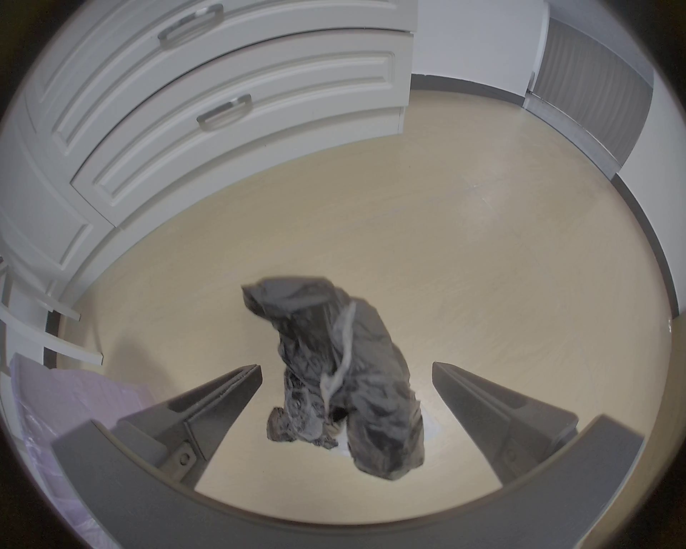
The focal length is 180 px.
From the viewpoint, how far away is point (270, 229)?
0.973ft

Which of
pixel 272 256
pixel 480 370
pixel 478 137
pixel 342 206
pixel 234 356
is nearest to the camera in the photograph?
pixel 480 370

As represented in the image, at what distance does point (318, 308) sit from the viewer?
0.245ft

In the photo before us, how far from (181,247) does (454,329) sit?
500mm

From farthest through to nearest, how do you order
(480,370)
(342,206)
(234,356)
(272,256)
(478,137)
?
(478,137), (342,206), (272,256), (234,356), (480,370)

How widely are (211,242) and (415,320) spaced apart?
0.364 metres

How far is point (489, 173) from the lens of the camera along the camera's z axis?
0.335 meters

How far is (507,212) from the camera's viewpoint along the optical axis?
0.918ft

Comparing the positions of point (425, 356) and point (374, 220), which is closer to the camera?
point (425, 356)

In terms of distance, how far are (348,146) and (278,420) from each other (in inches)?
20.16

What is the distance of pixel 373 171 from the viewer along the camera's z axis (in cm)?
34.5

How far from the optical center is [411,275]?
0.239 m

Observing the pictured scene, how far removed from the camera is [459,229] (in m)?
0.267

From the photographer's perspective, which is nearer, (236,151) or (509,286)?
(509,286)

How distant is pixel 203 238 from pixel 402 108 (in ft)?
1.752

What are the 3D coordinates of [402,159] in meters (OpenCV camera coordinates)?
(0.132, -0.254, 0.361)

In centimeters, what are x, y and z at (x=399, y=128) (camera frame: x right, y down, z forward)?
(14.9, -38.5, 39.8)

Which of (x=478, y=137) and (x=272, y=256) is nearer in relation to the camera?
(x=272, y=256)

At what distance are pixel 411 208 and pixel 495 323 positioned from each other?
21.6 centimetres

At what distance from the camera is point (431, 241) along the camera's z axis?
0.854ft

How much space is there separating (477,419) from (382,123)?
21.29 inches

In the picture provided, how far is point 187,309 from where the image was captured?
243mm

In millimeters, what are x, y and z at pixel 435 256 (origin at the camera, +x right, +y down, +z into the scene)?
(133, -26, 248)
